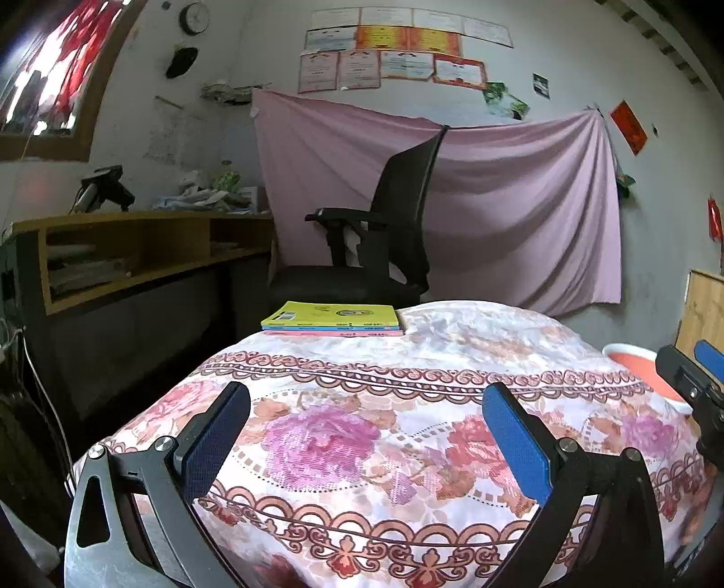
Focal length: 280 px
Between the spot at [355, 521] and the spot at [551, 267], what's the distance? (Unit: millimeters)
That's roughly 1378 millimeters.
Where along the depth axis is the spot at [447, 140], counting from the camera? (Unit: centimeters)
Its depth is about 102 centimeters.
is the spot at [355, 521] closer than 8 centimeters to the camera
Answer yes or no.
no
